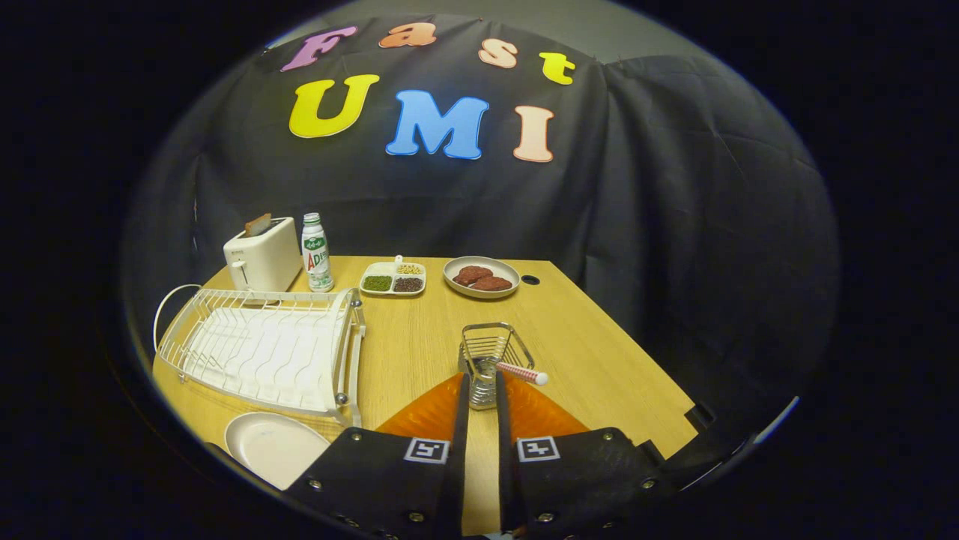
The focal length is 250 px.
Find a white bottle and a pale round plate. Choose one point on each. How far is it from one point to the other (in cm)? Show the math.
White bottle: pixel (315, 238), depth ~ 41.5 cm
Pale round plate: pixel (500, 268), depth ~ 70.9 cm
Gap across the image ~ 40.4 cm
Depth gap = 70.9 - 41.5 = 29.4 cm
Total distance = sqrt(gap across the image**2 + depth gap**2) = sqrt(40.4**2 + 29.4**2) = 50.0 cm
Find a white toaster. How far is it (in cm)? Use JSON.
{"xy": [278, 259], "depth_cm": 39.1}
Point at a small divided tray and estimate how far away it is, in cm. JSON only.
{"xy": [394, 271], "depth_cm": 61.5}
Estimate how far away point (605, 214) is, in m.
0.928
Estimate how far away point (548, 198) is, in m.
0.916
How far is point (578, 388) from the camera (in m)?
0.338
